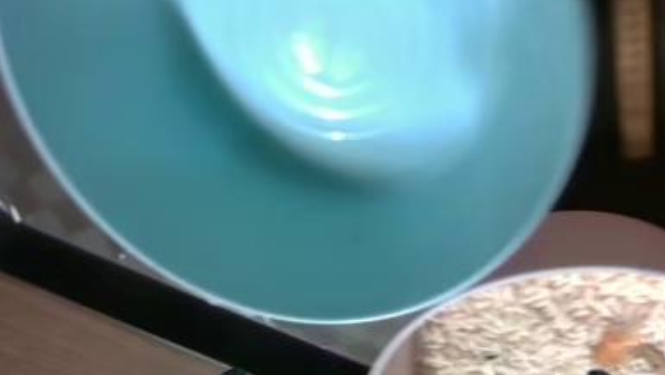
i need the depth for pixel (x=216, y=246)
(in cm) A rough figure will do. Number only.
15

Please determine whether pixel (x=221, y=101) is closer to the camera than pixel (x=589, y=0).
No.

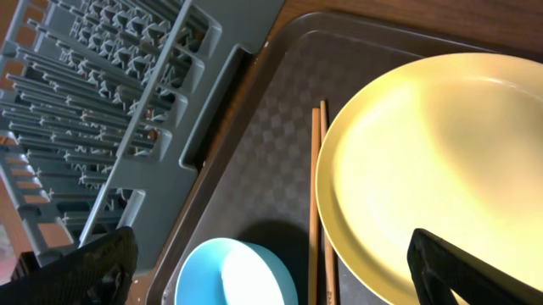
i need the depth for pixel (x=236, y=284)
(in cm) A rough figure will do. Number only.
28

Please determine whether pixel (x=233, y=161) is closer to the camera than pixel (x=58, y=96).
Yes.

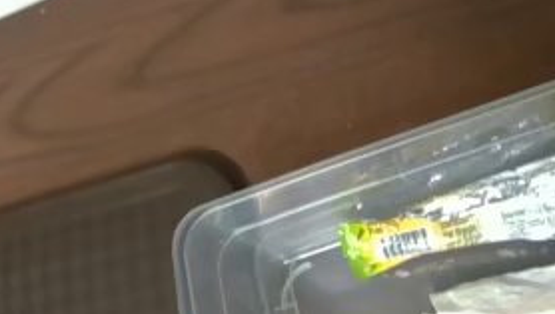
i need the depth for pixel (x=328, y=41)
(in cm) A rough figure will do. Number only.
44

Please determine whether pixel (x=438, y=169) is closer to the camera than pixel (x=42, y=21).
Yes.

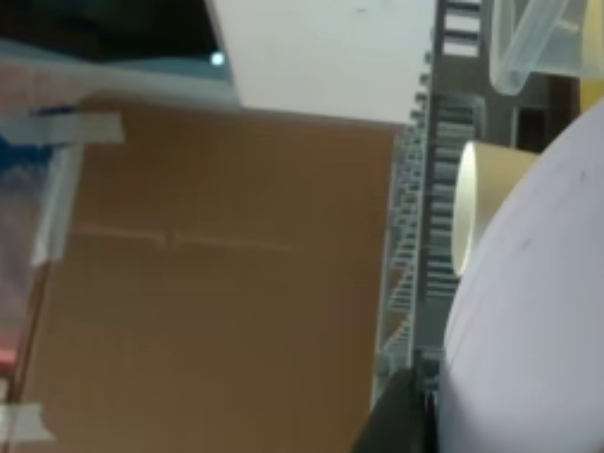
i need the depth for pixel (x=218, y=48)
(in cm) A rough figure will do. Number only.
112

